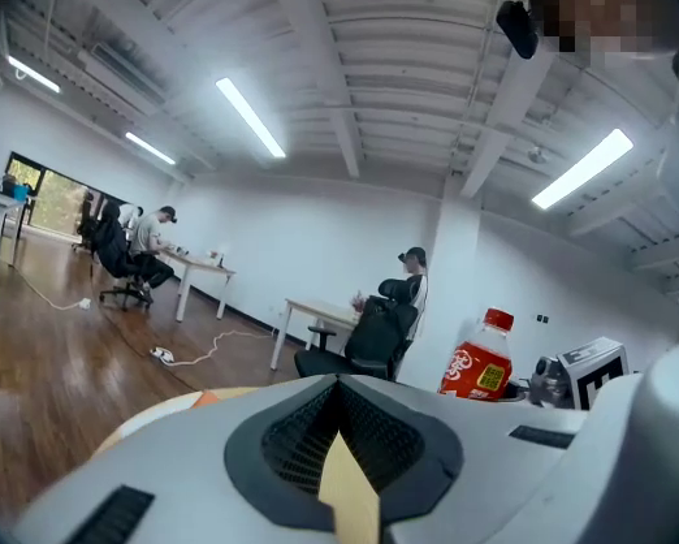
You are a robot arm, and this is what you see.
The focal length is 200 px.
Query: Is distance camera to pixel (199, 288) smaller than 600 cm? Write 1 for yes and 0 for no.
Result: 1
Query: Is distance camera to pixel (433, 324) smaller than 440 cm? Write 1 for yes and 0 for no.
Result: 1
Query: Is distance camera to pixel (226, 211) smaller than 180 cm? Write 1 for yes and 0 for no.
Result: 0
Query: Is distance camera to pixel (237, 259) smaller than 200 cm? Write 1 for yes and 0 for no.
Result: 0
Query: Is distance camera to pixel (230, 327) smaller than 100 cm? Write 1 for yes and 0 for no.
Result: 0
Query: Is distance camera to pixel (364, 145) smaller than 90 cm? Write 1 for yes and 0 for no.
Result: 0
